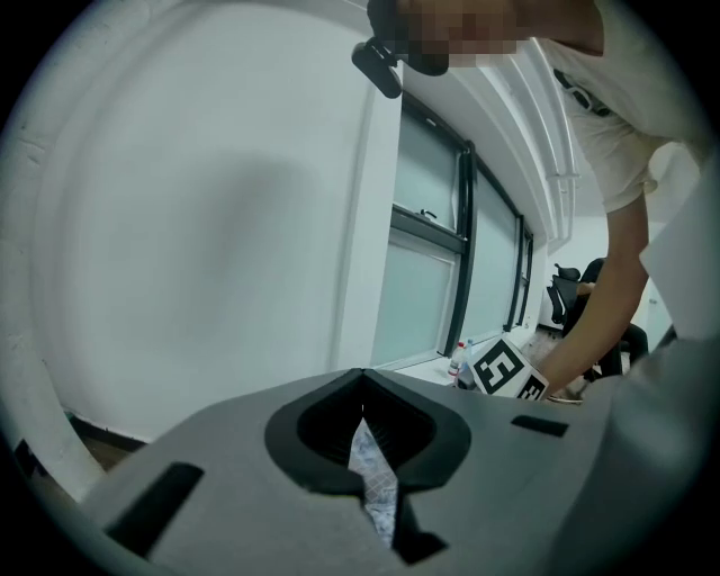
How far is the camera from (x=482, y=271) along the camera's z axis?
51.87 inches

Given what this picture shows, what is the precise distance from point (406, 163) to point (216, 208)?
92.7 cm

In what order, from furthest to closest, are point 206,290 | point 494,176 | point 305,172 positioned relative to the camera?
point 494,176, point 305,172, point 206,290

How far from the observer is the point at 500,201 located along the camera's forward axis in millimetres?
1432

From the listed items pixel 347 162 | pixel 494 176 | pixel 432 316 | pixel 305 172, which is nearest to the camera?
pixel 305 172

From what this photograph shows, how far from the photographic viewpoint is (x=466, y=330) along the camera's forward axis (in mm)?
1315

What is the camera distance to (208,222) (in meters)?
0.232

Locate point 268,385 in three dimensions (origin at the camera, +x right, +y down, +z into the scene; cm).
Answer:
(-20.9, 22.5, 32.8)

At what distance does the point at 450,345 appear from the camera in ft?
3.567

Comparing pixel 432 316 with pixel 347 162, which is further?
pixel 432 316

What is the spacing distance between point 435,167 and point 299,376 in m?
1.279

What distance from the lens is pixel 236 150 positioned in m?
0.226

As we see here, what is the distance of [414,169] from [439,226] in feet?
1.174

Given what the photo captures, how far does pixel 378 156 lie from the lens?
34.4 centimetres

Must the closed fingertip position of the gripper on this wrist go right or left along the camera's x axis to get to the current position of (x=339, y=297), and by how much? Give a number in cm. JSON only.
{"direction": "left", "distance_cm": 5.4}

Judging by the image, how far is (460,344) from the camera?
81.3cm

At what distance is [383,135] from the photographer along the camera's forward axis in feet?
1.117

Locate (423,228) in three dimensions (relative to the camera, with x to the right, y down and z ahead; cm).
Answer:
(32.8, -30.2, 82.8)

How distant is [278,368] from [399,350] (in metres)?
0.775

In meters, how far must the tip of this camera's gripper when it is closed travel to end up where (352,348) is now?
0.294

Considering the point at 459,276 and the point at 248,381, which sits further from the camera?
the point at 459,276

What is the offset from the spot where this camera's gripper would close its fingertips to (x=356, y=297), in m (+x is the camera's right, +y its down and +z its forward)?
(-0.017, -0.030, 0.260)

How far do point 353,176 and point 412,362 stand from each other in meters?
1.023

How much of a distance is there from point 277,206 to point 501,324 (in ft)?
8.541

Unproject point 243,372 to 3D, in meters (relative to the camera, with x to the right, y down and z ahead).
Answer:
(-0.249, 0.184, 0.299)

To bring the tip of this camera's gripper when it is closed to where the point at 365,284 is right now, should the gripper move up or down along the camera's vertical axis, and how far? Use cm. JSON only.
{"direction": "up", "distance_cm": 6.0}
